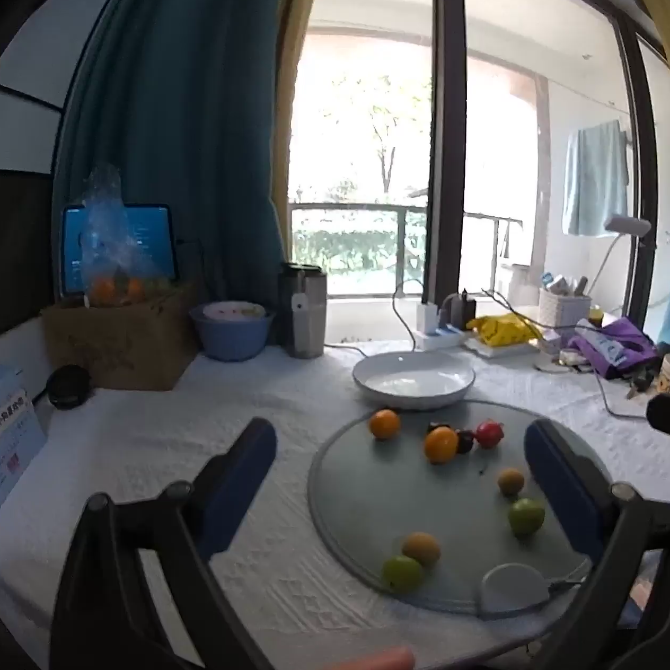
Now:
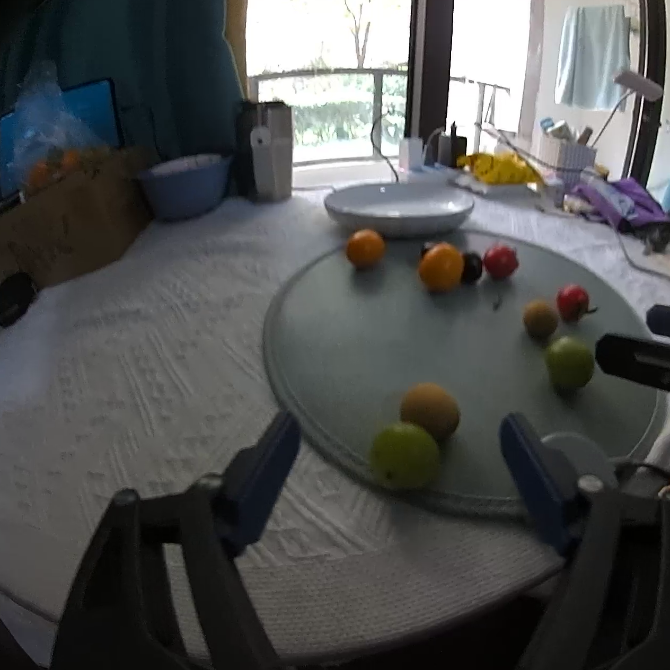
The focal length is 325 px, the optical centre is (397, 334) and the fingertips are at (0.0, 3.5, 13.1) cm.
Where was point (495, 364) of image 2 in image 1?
[473, 517]
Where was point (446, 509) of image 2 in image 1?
[428, 606]
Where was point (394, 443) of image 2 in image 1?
[396, 566]
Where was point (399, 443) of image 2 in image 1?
[399, 566]
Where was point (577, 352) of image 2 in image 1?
[531, 510]
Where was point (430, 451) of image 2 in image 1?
[418, 572]
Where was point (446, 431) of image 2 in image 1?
[430, 562]
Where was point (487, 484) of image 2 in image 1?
[455, 593]
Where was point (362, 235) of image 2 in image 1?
[382, 414]
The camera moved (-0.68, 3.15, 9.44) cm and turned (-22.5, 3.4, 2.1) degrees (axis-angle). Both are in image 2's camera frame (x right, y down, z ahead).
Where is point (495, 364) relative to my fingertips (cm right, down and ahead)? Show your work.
Match in image 1: (473, 517)
Lens distortion: too large to triangulate
Depth ≈ 19.4 cm
Right of the camera ≈ 6.1 cm
Down from the camera ≈ 1.9 cm
Offset = (right, down, depth) - fingertips = (6.1, 1.9, 19.4) - (0.0, 3.5, 13.1) = (6.1, -1.6, 6.3) cm
Between the fingers? no
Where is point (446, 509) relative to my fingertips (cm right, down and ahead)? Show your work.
Match in image 1: (428, 606)
Lens distortion: too large to triangulate
Depth ≈ 12.5 cm
Right of the camera ≈ 2.1 cm
Down from the camera ≈ 7.6 cm
Offset = (right, down, depth) - fingertips = (2.1, 7.6, 12.5) - (0.0, 3.5, 13.1) = (2.1, 4.1, -0.6) cm
Between the fingers? no
